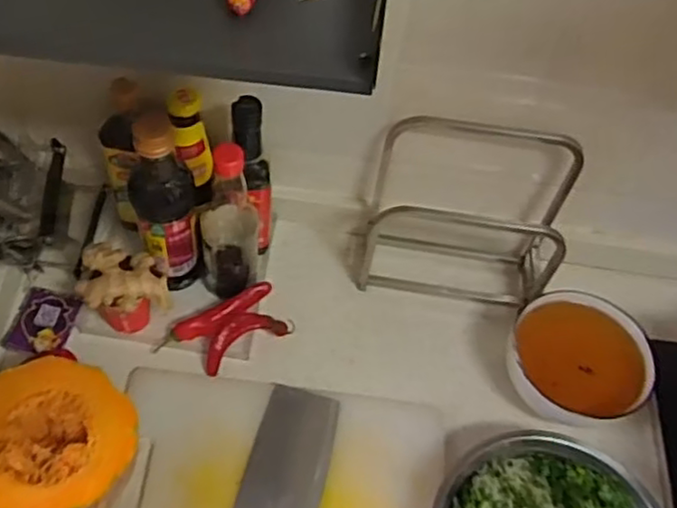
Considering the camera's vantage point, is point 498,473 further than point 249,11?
Yes

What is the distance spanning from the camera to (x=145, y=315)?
814mm

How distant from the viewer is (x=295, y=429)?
779 mm

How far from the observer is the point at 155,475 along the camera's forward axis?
742 millimetres

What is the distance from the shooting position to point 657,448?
33.91 inches

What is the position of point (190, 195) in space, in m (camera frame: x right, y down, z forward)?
(-0.167, -0.065, 0.752)

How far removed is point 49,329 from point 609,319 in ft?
2.206

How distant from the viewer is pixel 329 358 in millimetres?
854

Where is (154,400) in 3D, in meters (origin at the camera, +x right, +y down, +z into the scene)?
(-0.220, 0.174, 0.786)

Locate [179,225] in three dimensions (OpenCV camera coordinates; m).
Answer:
(-0.184, -0.032, 0.770)

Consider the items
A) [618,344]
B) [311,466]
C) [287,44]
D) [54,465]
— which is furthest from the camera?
[618,344]

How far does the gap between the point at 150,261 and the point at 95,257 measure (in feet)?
0.208

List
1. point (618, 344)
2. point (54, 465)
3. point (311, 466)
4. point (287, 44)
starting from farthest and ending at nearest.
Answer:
point (618, 344) → point (311, 466) → point (54, 465) → point (287, 44)

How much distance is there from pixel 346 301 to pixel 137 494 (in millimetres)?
347

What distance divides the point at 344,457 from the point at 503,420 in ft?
0.664

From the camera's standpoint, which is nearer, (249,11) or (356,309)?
(249,11)

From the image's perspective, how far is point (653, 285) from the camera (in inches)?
39.40

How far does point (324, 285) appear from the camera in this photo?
89.5cm

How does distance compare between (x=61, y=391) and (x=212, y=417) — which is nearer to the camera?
(x=61, y=391)

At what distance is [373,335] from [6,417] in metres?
0.441

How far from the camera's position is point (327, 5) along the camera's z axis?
17.60 inches

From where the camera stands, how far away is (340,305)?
0.884 metres

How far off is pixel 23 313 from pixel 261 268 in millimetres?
311
